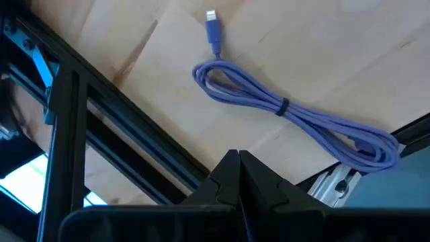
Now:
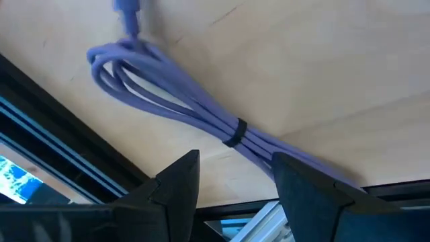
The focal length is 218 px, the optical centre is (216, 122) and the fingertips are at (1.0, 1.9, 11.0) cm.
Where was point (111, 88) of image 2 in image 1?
[210, 89]
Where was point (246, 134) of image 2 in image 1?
[290, 105]
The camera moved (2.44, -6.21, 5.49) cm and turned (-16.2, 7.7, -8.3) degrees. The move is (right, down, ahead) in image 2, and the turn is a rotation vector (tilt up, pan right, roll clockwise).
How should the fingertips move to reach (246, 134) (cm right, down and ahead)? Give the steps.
Match in image 1: (290, 105)
Lens distortion: small
Without the rotation = (290, 105) rotated by (16.2, -7.7, 8.3) degrees = (268, 51)
Disparity in y = 51 - 134 = -83 px
Pixels from centre = 51 - 122 = -71 px
Depth = (focal length * move down - pixels from centre * move ahead) / disparity = (218 * (-6.21) - (-71) * 5.49) / (-83) = (-1353.78 - (-389.79)) / (-83) = -963.99 / (-83) = 11.6 cm
Right of the camera = (x - centre x) * depth / focal length = (246 - 216) * 11.6 / 218 = 1.6 cm
Down from the camera = (y - centre y) * depth / focal length = (134 - 122) * 11.6 / 218 = 0.6 cm
From the fingertips = (right, down, depth) - fingertips = (1.6, 0.6, 11.6) - (1.0, 1.9, 11.0) = (0.6, -1.3, 0.6) cm
Would closing now pinch that exact spot? maybe
